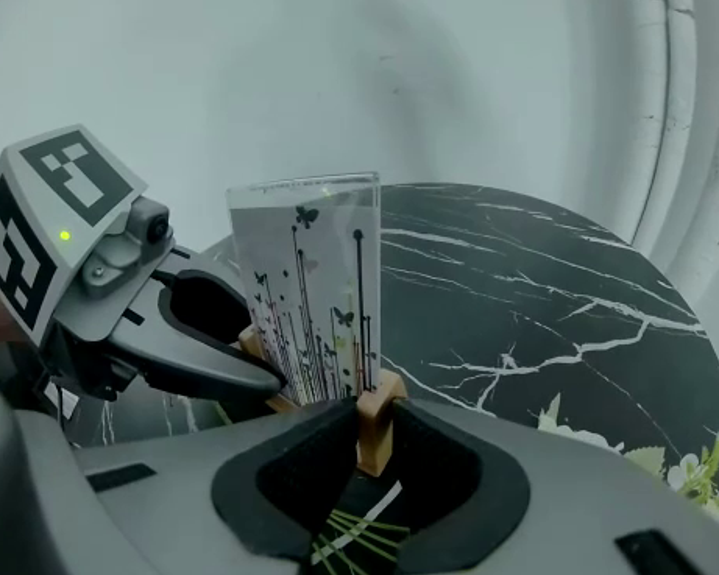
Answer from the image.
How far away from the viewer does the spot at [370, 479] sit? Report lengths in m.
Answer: 0.108
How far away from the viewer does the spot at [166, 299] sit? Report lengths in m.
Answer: 0.118
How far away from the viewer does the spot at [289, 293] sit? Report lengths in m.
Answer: 0.115
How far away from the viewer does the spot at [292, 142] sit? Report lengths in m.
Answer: 0.473
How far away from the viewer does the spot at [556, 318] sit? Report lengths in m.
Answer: 0.156
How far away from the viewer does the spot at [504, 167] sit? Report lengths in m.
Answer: 0.503
